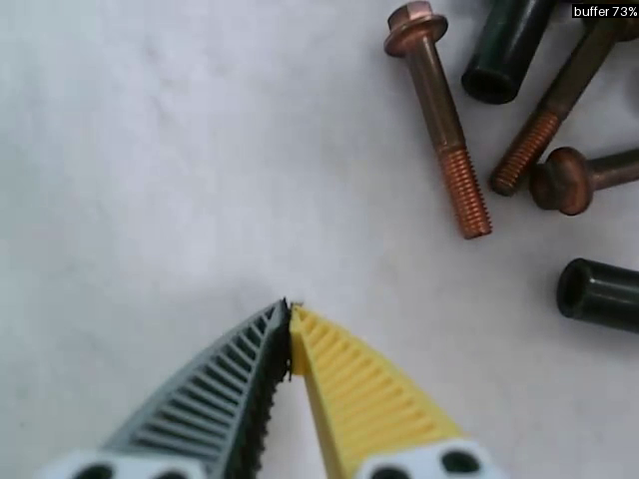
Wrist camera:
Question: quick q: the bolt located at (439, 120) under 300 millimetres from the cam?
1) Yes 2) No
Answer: 1)

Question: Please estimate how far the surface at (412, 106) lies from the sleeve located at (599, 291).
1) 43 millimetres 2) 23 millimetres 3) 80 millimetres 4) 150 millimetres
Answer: 3)

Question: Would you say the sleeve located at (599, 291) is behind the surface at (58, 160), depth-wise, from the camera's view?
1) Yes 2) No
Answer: 2)

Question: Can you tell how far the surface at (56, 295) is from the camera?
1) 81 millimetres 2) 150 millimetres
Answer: 2)

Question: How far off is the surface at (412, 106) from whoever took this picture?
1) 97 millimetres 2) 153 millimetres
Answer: 2)

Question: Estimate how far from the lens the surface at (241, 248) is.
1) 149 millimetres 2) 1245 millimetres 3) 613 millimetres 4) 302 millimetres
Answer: 1)

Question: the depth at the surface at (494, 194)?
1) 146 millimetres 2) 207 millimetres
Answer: 1)

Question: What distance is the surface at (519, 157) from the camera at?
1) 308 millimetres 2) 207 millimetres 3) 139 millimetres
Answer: 3)

